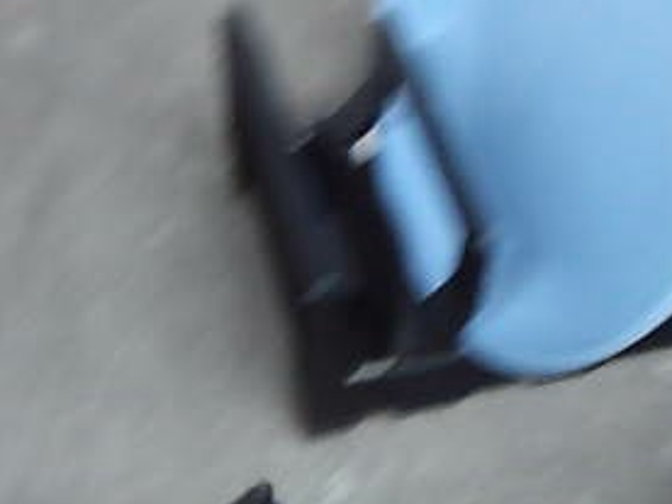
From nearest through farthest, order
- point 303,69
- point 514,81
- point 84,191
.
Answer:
point 514,81 → point 84,191 → point 303,69

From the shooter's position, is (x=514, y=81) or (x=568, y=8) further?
(x=514, y=81)

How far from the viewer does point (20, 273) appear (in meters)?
0.406

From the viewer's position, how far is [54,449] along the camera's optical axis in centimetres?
36.4

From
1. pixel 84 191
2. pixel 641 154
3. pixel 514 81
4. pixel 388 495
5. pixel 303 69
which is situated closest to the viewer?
pixel 641 154

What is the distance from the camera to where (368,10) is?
0.501m

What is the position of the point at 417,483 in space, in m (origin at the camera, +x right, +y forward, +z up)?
(0.026, 0.356, -0.074)

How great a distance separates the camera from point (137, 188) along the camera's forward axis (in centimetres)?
43.2

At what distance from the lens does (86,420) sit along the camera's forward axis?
37.0cm

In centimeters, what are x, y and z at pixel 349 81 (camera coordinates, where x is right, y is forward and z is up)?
(0.6, 47.3, 7.2)

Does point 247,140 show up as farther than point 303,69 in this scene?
No

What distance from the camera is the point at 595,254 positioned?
13.23 inches

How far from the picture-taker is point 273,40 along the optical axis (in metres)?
0.487

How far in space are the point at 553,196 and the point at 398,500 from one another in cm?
11.1

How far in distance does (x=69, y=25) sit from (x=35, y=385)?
0.175 meters

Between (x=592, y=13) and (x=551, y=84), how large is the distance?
0.097ft

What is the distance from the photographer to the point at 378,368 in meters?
0.356

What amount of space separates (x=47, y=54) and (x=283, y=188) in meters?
0.187

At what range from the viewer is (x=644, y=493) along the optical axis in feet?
1.161

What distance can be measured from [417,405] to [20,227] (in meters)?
0.157

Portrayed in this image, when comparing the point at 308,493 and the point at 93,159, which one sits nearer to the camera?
the point at 308,493

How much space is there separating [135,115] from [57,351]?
111mm

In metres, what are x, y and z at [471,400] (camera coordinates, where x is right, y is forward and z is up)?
(0.046, 0.376, -0.051)
